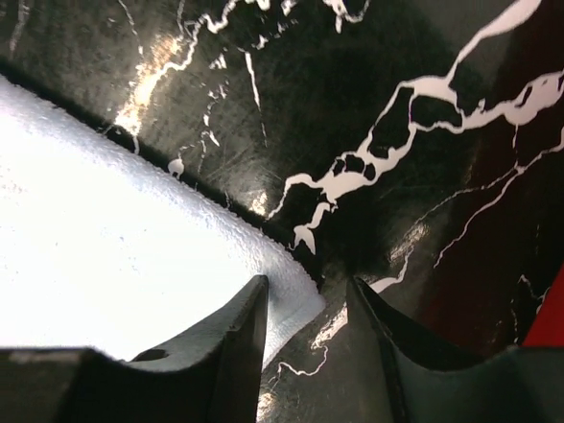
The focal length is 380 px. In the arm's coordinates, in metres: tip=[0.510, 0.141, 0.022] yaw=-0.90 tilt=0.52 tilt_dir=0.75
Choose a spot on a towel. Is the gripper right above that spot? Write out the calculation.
Towel: at (118, 256)
Where the gripper would land: (307, 274)
Gap right in the picture ≈ -0.079 m
Gap up in the picture ≈ 0.009 m
Picture right, in the arm's axes = (cos(yaw), sin(yaw)) = (cos(-0.90), sin(-0.90)) = (0.622, -0.783)
Picture up, in the arm's axes = (-sin(yaw), cos(yaw)) = (0.783, 0.622)
Move = gap right * picture right + gap up * picture up = -0.079 * (0.622, -0.783) + 0.009 * (0.783, 0.622) = (-0.042, 0.067) m
Goal = tip + move = (0.510, 0.141) + (-0.042, 0.067) = (0.468, 0.208) m
Length of the move = sqrt((-0.042)^2 + 0.067^2) = 0.079 m
Lined up (within 0.02 m)? 0.079 >= 0.02, so no
